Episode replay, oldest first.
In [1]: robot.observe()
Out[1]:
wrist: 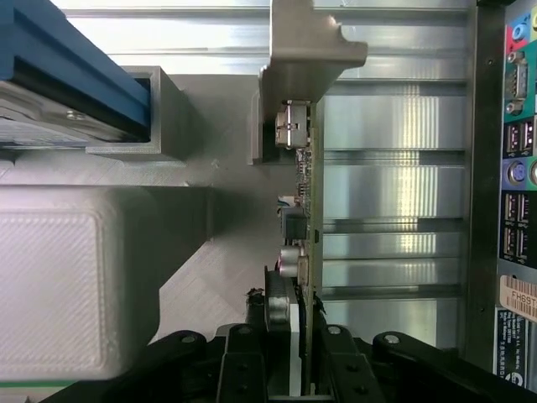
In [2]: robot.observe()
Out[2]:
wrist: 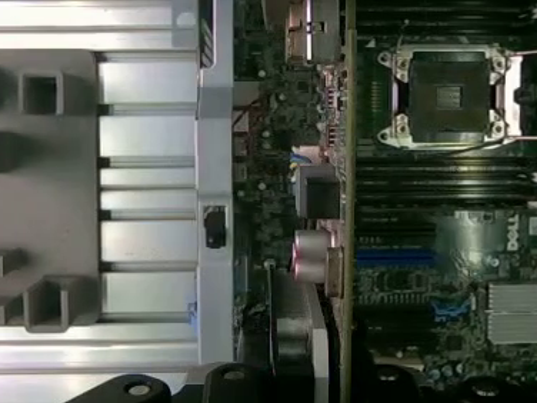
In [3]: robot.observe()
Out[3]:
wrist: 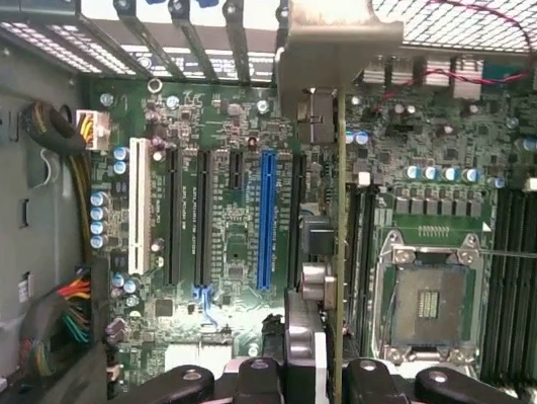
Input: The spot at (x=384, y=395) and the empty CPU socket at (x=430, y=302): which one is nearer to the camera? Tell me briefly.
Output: The spot at (x=384, y=395) is the nearer one.
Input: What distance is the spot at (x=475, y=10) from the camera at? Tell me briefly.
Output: 16.2 cm.
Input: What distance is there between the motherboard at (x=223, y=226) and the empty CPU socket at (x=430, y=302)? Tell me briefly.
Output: Roughly 15.2 cm.
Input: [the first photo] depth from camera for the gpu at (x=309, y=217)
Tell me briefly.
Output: Close to 12.1 cm.
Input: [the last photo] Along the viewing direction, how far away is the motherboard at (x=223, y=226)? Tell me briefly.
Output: Somewhere near 26.6 cm.
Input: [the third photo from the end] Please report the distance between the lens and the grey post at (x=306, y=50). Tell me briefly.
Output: The grey post at (x=306, y=50) sits about 7.6 cm away.
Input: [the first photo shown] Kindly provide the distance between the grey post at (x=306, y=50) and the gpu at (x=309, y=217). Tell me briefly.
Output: That's roughly 6.1 cm.
